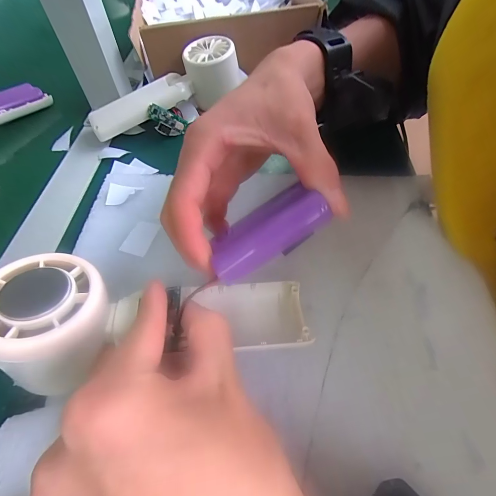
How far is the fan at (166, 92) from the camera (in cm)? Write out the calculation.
Edges: (101, 142), (235, 49)
Real size: about 17.2 cm
Size in the image = sqrt((235 - 101)^2 + (142 - 49)^2) = 163 px
Focal length: about 310 px
Depth = focal length * real size / size in the image = 310 * 17.2 / 163 = 32.7 cm
